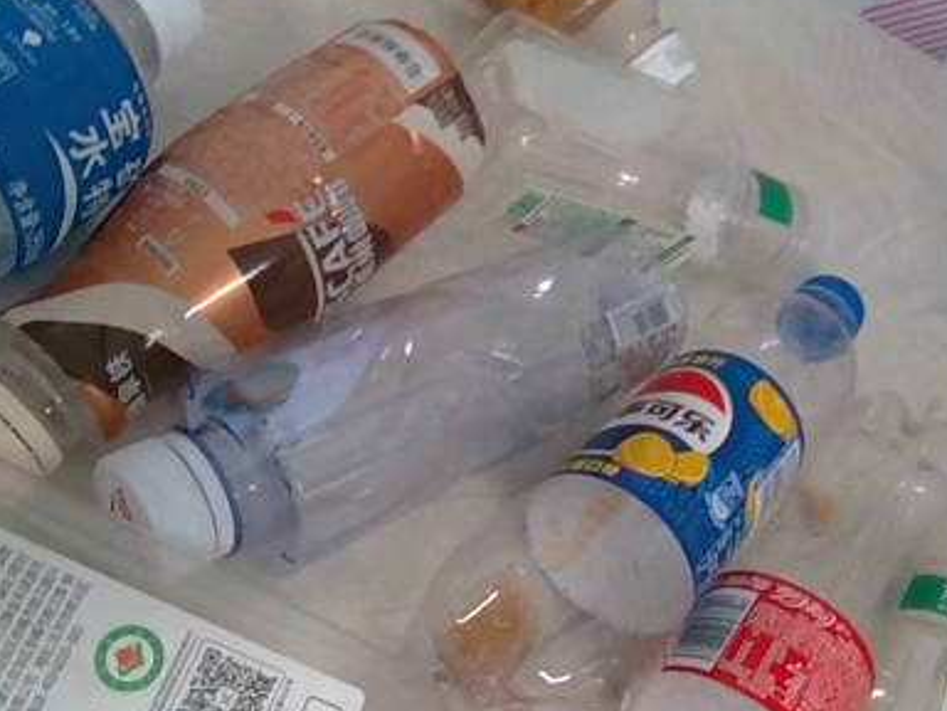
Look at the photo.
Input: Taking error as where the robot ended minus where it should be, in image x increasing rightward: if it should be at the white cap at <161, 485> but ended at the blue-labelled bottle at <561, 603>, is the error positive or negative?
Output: positive
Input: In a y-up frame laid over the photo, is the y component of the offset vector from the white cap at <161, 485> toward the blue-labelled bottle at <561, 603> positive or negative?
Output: negative
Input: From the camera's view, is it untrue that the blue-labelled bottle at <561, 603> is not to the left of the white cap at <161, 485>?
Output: no
